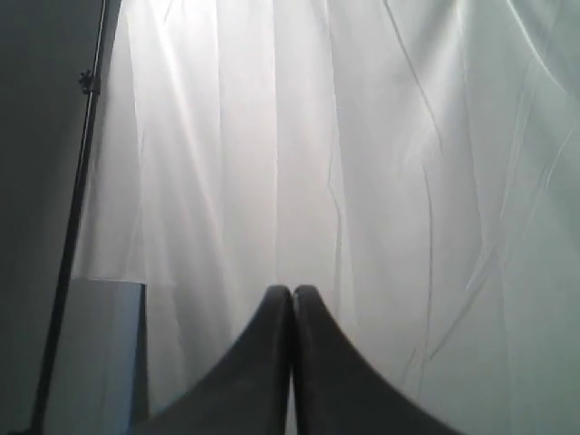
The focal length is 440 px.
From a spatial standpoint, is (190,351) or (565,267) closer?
(565,267)

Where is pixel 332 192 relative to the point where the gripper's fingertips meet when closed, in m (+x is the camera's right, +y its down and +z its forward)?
(0.080, -0.041, 0.720)

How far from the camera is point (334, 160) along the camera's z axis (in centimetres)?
84.7

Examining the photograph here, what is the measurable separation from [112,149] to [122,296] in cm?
30.1

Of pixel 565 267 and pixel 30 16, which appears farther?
pixel 30 16

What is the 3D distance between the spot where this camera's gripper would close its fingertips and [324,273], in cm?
71.4

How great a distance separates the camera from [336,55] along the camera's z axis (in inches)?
33.97

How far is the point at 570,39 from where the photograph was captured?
0.79m

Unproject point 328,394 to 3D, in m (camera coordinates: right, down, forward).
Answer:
(0.006, 0.030, 0.069)

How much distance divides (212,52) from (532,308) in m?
0.76

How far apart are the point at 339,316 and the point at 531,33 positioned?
61.4 cm

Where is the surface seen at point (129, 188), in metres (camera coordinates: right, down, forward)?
(-0.320, -0.019, 0.898)

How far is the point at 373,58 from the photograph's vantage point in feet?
2.83

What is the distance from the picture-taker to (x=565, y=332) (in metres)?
0.75

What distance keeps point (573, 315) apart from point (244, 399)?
85.8cm

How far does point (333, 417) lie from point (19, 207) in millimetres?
930

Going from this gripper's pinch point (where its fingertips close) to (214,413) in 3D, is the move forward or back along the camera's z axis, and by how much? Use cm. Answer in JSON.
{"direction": "back", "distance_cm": 5.7}

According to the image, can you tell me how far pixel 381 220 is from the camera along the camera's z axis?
0.82m

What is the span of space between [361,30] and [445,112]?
228 mm

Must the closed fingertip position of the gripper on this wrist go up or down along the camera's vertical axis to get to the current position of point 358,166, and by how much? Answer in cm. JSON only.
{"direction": "up", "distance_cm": 9.0}

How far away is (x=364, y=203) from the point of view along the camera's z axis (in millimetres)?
830

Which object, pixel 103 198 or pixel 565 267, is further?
pixel 103 198

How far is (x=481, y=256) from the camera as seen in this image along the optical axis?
2.587 feet

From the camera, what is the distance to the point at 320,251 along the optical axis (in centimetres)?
82.9

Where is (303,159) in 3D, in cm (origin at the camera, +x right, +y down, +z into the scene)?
(2.8, -7.2, 85.3)
